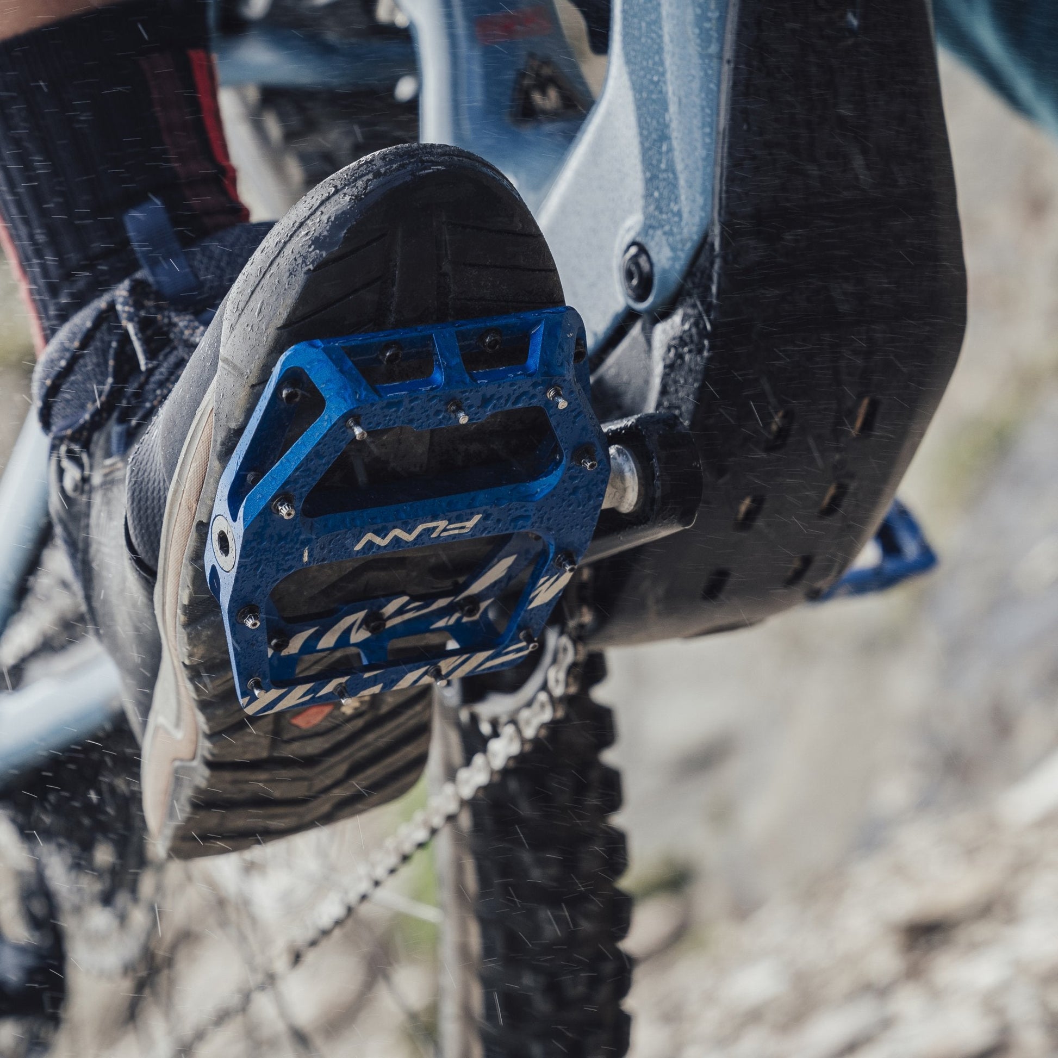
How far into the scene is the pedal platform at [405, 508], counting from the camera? Roughly 55.1cm.
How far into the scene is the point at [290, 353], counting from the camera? Roughly 52.9cm.
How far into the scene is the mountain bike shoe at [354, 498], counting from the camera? Roughly 55.3cm.
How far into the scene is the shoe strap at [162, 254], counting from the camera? Roughly 69.8cm.
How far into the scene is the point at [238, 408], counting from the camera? Roughly 54.1cm.
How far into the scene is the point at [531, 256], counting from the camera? Roughly 55.9cm.
